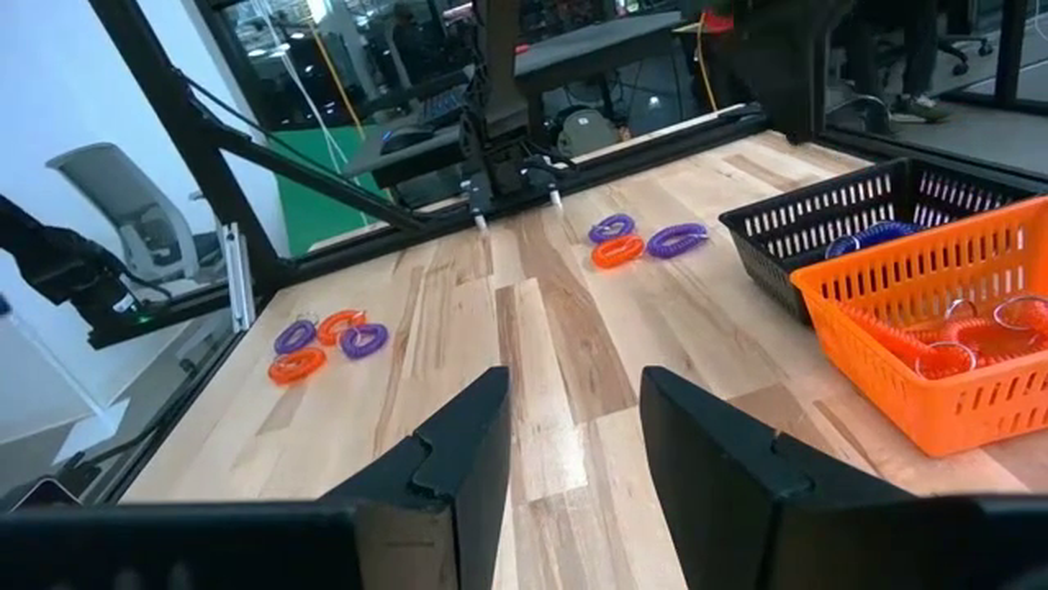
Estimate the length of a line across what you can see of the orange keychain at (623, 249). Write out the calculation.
Physical size ≈ 5.0 cm
Opposite edges: (594, 259), (642, 243)
Size in pixels = √((642 − 594)² + (259 − 243)²) = 51 px
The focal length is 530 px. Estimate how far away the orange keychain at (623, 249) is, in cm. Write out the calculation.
Depth = focal length × physical size ÷ size in pixels = 530 × 5.0 ÷ 51 = 52.0 cm
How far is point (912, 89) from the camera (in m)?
2.864
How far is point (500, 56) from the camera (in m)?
0.599
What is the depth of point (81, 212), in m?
2.528
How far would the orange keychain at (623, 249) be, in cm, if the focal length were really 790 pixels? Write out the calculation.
Depth = focal length × physical size ÷ size in pixels = 790 × 5.0 ÷ 51 = 77.5 cm
